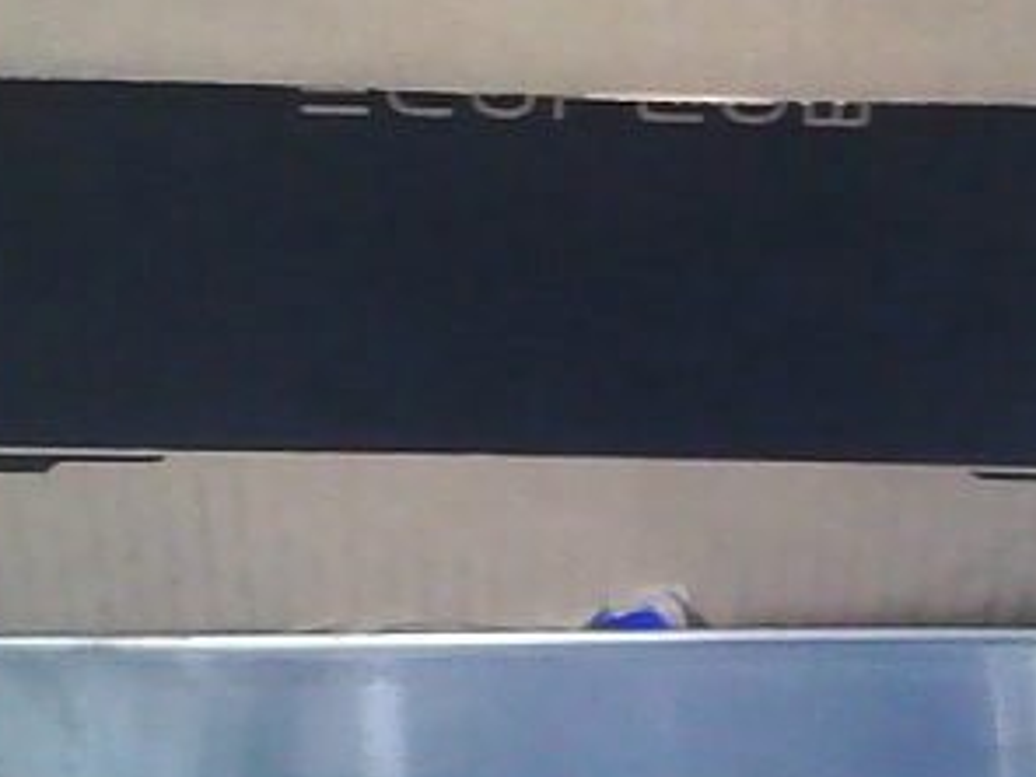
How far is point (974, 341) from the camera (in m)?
0.27
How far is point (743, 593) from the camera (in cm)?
30.1
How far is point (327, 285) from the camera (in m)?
0.27
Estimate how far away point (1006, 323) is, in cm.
27.3
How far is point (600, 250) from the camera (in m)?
0.27
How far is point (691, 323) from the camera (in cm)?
27.3
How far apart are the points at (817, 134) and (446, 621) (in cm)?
11.3
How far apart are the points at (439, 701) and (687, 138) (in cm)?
12.0
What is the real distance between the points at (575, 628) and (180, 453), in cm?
7.5
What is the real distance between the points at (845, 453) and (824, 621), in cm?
3.7
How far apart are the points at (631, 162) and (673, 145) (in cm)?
0.7
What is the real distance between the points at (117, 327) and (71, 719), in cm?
8.9
